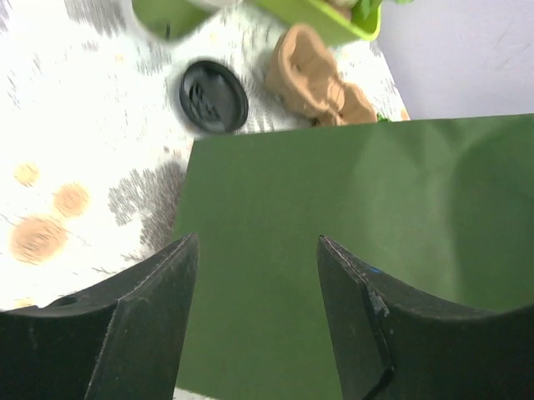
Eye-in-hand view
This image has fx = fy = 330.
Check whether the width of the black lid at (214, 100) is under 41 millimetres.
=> nope
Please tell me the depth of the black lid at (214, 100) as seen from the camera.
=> 389 millimetres
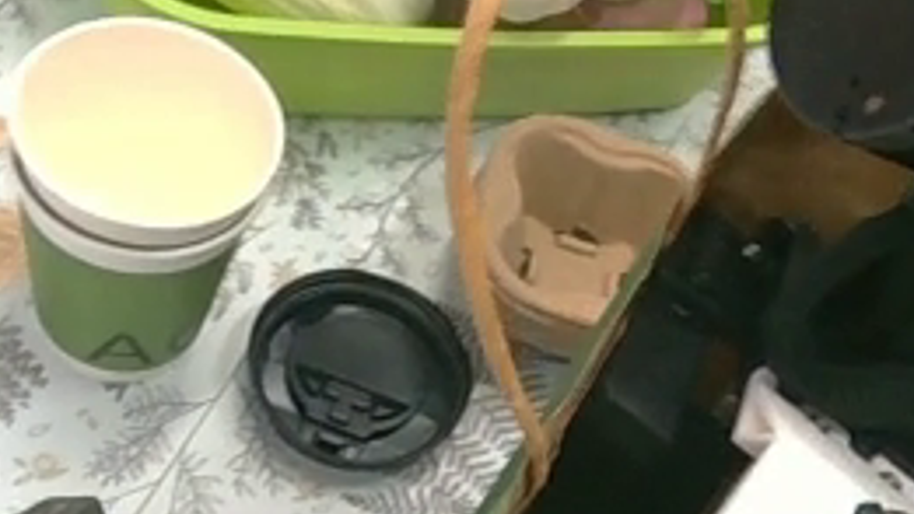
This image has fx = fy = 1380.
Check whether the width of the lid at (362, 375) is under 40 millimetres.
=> nope
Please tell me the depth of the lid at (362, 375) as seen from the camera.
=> 568 millimetres
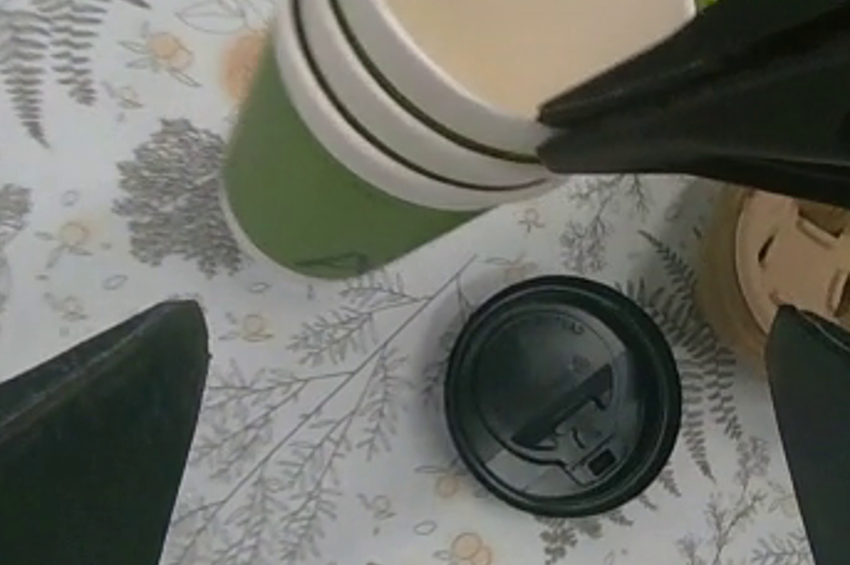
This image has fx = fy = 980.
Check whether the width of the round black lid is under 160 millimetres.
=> yep
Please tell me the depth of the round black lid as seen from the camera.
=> 387 millimetres
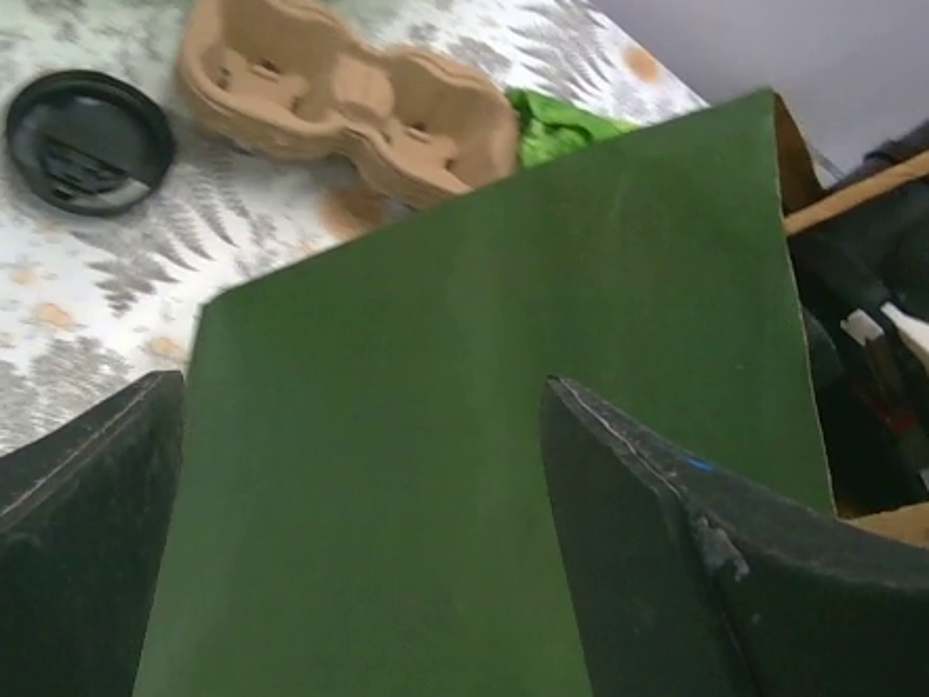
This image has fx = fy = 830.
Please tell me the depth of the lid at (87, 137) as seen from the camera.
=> 464 millimetres
